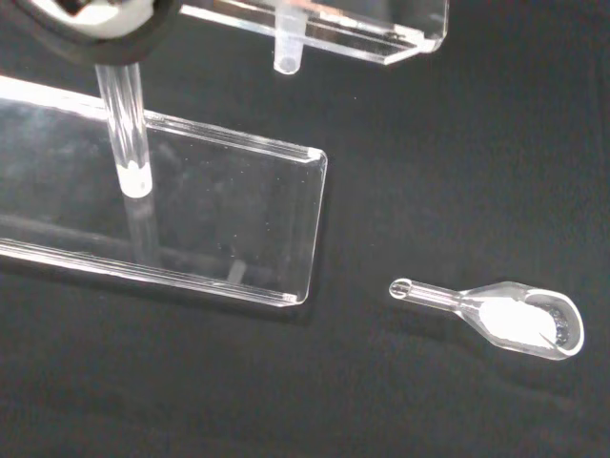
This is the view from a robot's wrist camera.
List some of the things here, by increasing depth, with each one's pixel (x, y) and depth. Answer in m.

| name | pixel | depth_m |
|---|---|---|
| clear acrylic rack | [379, 31] | 0.146 |
| translucent plastic tube | [291, 21] | 0.147 |
| translucent plastic tube | [119, 87] | 0.231 |
| clear glass scoop | [513, 316] | 0.314 |
| clear acrylic rack | [226, 213] | 0.317 |

